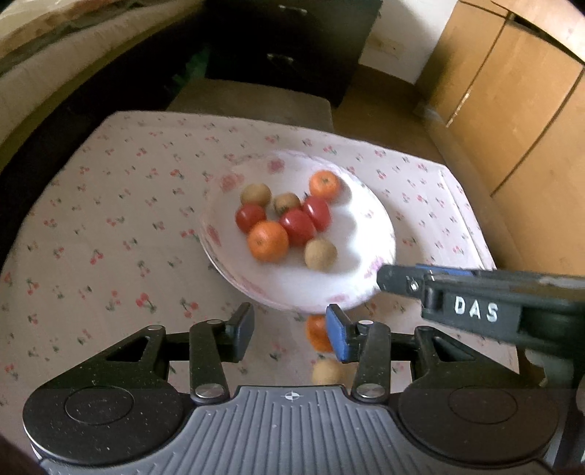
Would the small orange at 267,238 make it through a 0.7 inches-wide passage? (Y/N)
N
How far does the small orange at 267,238 lie from the point of view of this shot (inches)?
Maybe 8.7 inches.
How much distance separates the camera from the small brown fruit at 256,193 (inches)?
Looks like 10.0 inches.
